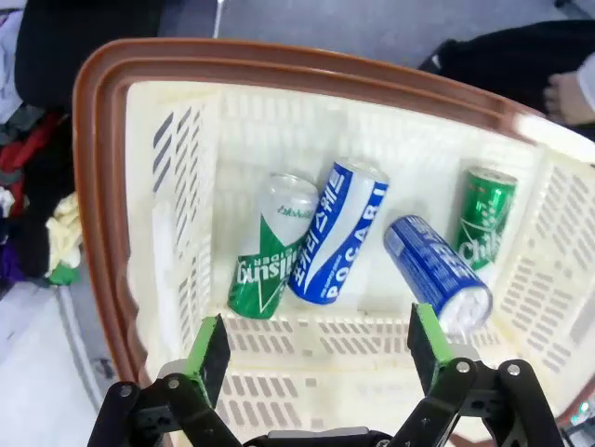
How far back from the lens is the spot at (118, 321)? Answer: About 11.8 centimetres
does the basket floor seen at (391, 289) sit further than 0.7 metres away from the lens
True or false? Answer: False
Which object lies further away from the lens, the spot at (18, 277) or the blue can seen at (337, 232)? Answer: The spot at (18, 277)
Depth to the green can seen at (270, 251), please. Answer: About 30.5 centimetres
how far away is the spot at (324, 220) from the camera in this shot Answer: About 27.7 centimetres
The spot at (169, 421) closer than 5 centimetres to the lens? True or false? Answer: False
